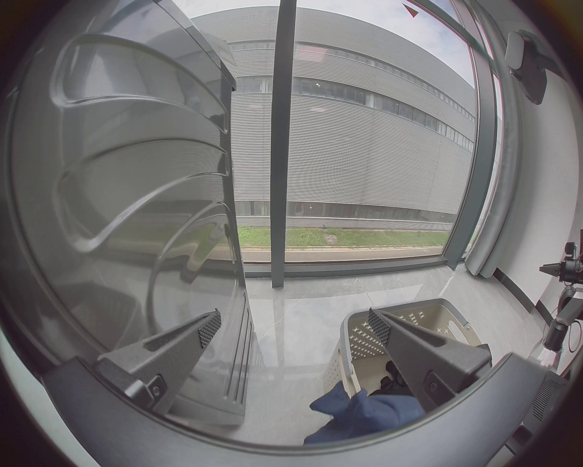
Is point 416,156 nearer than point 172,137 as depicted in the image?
No

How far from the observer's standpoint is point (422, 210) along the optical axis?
0.881m

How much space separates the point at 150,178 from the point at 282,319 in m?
0.725

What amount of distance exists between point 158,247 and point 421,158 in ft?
3.845

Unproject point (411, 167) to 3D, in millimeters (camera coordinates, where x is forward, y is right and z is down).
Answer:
(743, 701, -387)

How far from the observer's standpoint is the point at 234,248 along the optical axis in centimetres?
36.7

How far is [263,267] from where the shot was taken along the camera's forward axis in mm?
929

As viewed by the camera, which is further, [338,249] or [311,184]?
[338,249]

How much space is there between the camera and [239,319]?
0.378m

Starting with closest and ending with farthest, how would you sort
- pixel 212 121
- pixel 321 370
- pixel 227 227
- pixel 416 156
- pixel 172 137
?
pixel 172 137
pixel 212 121
pixel 227 227
pixel 321 370
pixel 416 156

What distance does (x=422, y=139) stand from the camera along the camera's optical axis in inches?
26.18

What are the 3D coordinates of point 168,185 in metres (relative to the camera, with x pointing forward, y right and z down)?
(0.126, -0.119, -0.046)

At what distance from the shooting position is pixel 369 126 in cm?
64.2

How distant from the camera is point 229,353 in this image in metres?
0.276

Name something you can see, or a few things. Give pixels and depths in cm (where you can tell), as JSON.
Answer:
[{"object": "basket", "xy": [425, 310], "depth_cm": 35.4}, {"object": "machine", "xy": [121, 183]}]

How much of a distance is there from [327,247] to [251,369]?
0.739 m

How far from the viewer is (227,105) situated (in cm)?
24.5

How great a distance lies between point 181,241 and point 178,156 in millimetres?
93
